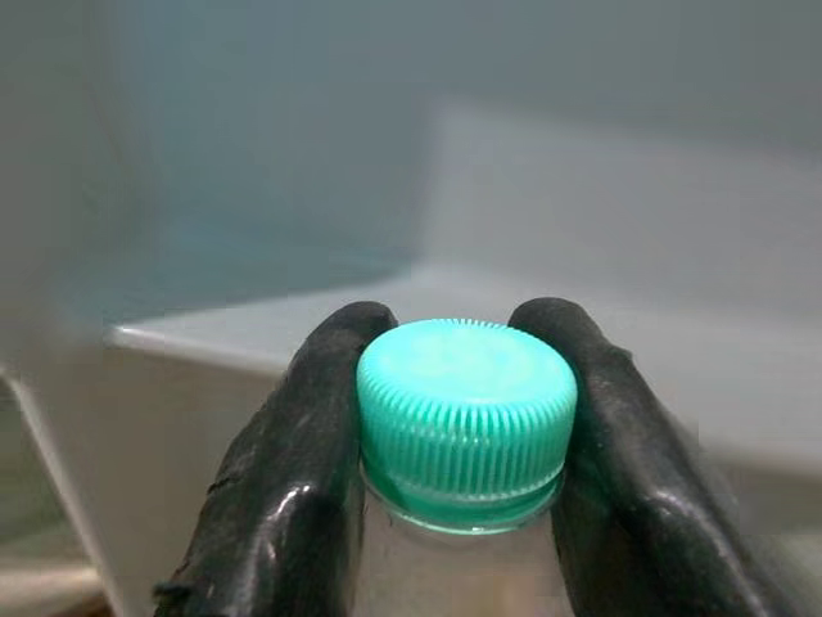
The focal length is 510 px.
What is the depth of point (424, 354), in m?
0.073
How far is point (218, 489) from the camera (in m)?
0.059
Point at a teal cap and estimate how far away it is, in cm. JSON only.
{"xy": [466, 418], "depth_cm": 6.1}
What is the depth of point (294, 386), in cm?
6.8
